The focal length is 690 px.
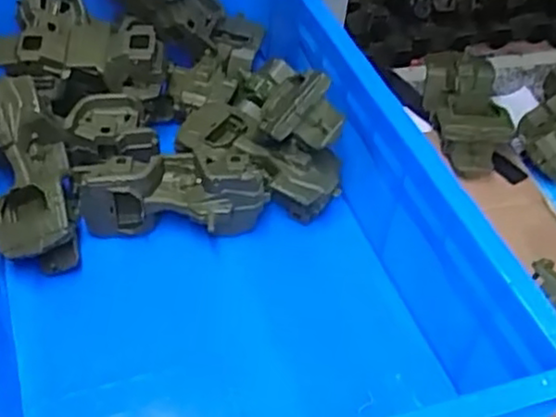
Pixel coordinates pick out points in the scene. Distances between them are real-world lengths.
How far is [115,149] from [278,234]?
194 mm

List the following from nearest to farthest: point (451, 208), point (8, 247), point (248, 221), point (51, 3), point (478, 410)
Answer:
point (478, 410)
point (451, 208)
point (8, 247)
point (248, 221)
point (51, 3)

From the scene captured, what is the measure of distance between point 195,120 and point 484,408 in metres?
0.456

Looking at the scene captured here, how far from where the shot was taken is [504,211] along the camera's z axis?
76.2 cm

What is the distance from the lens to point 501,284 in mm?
508

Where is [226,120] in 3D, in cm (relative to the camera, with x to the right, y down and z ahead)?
(-5.8, -9.4, 74.8)

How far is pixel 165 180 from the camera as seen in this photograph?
0.684 metres

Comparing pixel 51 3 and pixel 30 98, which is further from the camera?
pixel 51 3

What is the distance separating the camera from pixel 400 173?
1.981 ft

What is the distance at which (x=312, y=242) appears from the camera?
2.313 ft

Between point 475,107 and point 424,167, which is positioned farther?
point 475,107

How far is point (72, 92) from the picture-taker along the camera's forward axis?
2.555ft

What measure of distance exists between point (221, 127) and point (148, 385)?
11.46 inches

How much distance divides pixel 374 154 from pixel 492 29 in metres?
1.310

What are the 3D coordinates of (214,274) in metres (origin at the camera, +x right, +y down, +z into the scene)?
(-0.066, 0.068, 0.692)

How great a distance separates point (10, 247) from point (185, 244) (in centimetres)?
17.0

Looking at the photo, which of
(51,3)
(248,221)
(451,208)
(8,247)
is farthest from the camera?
(51,3)

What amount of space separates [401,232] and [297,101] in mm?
154

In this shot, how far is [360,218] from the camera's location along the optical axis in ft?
2.276

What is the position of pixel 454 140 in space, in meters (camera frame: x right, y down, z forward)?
(0.189, -0.073, 0.770)

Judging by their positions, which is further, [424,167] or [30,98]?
[30,98]

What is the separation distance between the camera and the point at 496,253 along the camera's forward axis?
51.5cm

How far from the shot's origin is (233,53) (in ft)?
2.797
